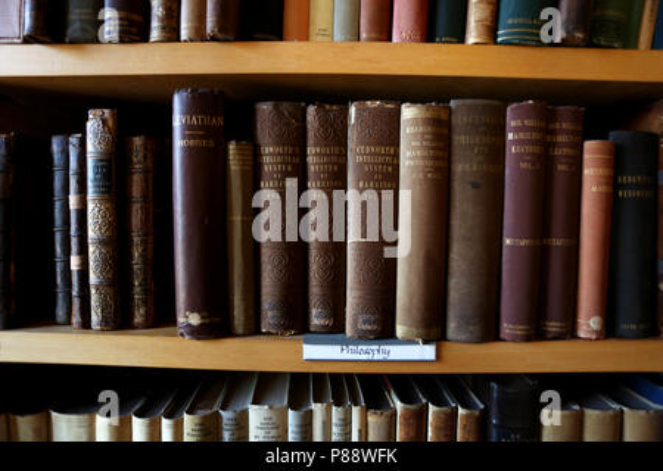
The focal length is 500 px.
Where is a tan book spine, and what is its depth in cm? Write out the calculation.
Location: (420, 215)
Opposite edges: (420, 339), (426, 106)
Span in pixels = sqrt((426 - 420)^2 + (339 - 106)^2) = 233 px
Actual span: about 21.9 cm
Distance = focal length * actual span / span in pixels = 500 * 21.9 / 233 = 47.0 cm
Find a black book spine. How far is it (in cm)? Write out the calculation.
Location: (61, 228)
Opposite edges: (59, 136), (62, 324)
Span in pixels = sqrt((62 - 59)^2 + (324 - 136)^2) = 188 px
Actual span: about 19.0 cm
Distance = focal length * actual span / span in pixels = 500 * 19.0 / 188 = 50.5 cm
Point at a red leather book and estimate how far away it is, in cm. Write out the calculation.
Location: (523, 220)
Opposite edges: (517, 340), (529, 102)
Span in pixels = sqrt((529 - 517)^2 + (340 - 102)^2) = 238 px
Actual span: about 22.4 cm
Distance = focal length * actual span / span in pixels = 500 * 22.4 / 238 = 47.1 cm
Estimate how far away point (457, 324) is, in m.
0.482
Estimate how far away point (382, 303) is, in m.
0.484
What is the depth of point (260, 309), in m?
0.503
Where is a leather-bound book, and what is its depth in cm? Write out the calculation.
Location: (199, 211)
Opposite edges: (196, 90), (199, 337)
Span in pixels = sqrt((199 - 196)^2 + (337 - 90)^2) = 247 px
Actual span: about 23.3 cm
Distance = focal length * actual span / span in pixels = 500 * 23.3 / 247 = 47.2 cm
